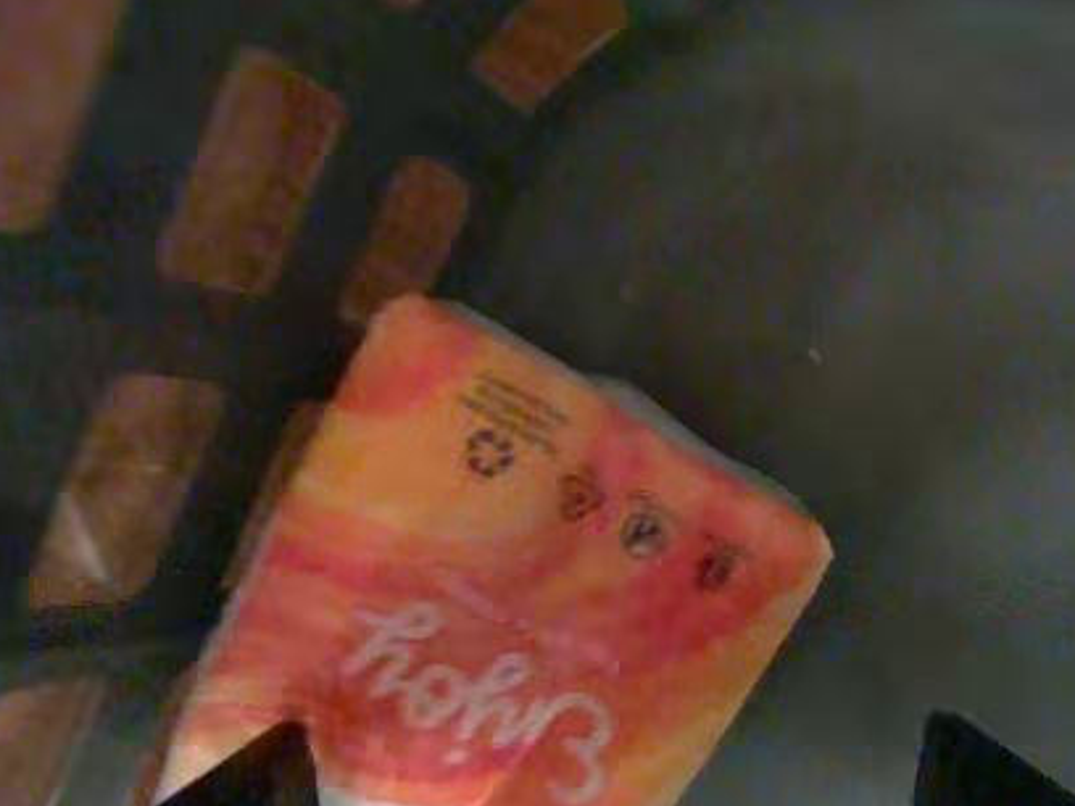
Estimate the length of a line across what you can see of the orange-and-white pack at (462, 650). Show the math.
True size ≈ 5.3 cm
Endpoints: (260, 543), (695, 774)
Apparent size = √((695 - 260)² + (774 - 543)²) = 493 px
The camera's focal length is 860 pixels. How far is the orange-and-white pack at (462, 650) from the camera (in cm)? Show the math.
Depth = focal length · true size / apparent size = 860 · 5.3 / 493 = 9.2 cm
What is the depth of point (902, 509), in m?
0.11
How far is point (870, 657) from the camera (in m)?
0.11
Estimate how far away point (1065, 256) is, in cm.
10.0
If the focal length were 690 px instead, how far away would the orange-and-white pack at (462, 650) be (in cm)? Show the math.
Depth = focal length · true size / apparent size = 690 · 5.3 / 493 = 7.4 cm
